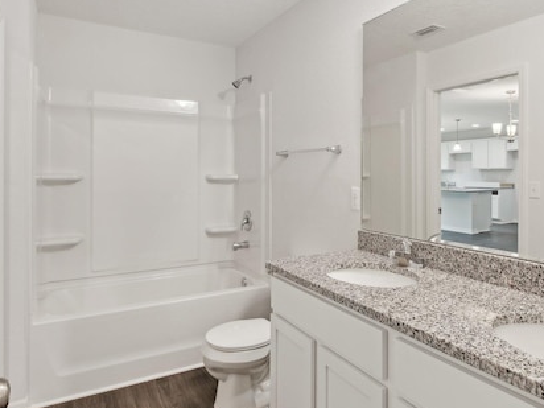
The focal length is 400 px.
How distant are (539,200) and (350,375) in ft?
2.90

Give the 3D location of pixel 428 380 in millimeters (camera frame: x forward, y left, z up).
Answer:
(1018, -405, -453)

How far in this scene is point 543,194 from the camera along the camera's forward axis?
1.30 metres

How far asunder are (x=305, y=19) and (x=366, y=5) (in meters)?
0.61

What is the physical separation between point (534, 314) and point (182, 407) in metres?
1.92

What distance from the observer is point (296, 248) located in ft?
8.95

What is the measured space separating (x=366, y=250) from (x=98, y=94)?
2349 millimetres

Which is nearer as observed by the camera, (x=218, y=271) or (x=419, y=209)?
(x=419, y=209)

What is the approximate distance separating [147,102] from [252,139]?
90 centimetres

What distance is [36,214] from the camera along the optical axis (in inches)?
107

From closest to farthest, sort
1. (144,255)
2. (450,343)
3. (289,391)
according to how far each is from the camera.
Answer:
(450,343), (289,391), (144,255)

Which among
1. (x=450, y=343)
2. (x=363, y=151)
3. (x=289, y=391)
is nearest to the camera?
(x=450, y=343)

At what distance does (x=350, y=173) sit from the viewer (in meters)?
2.17

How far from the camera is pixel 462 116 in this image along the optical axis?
1.58 meters

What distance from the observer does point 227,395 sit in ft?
7.32

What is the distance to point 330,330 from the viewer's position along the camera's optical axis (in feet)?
4.62

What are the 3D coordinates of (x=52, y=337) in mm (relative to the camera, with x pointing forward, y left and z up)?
(2463, 1249, -758)

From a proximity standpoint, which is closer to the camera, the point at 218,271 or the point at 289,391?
the point at 289,391

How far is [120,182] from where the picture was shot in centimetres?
327

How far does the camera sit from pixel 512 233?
4.58ft

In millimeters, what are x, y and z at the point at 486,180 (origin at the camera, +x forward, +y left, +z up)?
(1523, -864, 96)

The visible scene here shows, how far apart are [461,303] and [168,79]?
117 inches

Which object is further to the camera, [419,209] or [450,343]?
[419,209]
